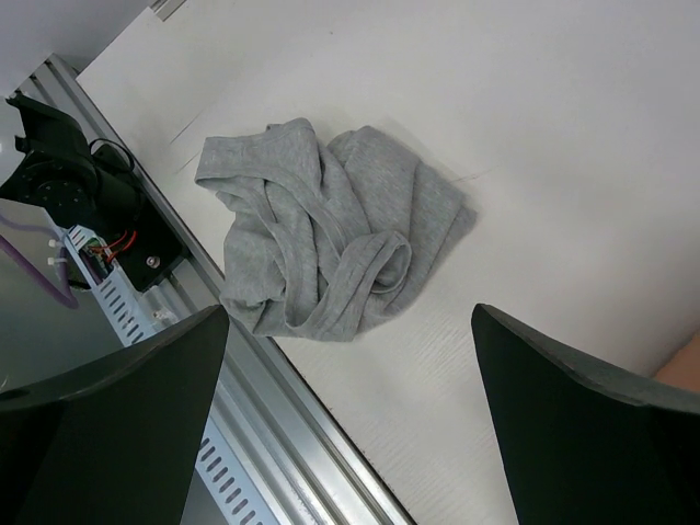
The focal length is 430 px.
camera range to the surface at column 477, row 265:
367 mm.
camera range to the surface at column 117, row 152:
510 mm.
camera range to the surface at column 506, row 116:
396 mm.
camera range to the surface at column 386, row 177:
372 mm.
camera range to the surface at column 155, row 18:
567 mm.
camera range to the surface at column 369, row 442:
352 mm.
